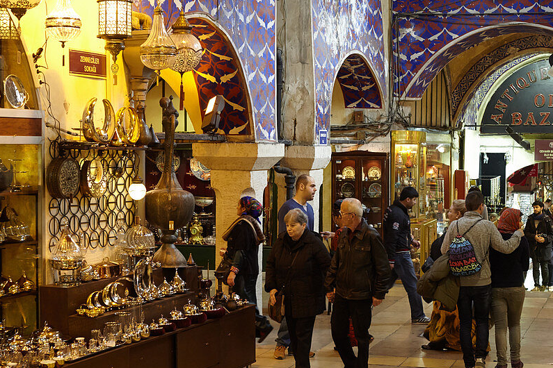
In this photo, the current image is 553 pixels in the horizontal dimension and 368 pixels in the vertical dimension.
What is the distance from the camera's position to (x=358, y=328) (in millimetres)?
6745

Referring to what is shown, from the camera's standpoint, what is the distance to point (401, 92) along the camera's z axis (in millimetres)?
14402

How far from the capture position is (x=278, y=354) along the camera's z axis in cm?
804

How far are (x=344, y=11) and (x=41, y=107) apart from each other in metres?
6.77

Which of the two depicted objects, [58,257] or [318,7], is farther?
[318,7]

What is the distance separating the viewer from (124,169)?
7.50 meters

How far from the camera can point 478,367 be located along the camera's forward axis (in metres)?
7.07

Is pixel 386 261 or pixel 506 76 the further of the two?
pixel 506 76

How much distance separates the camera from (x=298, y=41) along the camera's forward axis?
1142cm

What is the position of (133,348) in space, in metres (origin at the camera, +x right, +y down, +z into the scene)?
(-1.00, 1.15, 6.21)

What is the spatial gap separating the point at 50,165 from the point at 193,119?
3.60m

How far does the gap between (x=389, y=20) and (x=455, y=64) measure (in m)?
4.67

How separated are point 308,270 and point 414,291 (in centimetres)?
292

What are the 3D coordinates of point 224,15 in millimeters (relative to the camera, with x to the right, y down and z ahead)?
(-543, -1759, 9263)

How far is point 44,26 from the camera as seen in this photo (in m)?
6.42

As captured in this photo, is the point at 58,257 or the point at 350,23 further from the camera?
the point at 350,23

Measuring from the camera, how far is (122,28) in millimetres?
6626

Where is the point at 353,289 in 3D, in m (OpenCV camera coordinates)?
(0.58, 0.81, 6.71)

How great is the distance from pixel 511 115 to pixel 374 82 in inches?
362

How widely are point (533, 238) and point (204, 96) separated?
5.71 metres

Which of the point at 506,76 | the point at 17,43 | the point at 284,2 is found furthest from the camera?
the point at 506,76

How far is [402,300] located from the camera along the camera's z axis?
11588mm

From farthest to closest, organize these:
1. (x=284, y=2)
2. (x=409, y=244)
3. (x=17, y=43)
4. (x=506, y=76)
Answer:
(x=506, y=76)
(x=284, y=2)
(x=409, y=244)
(x=17, y=43)
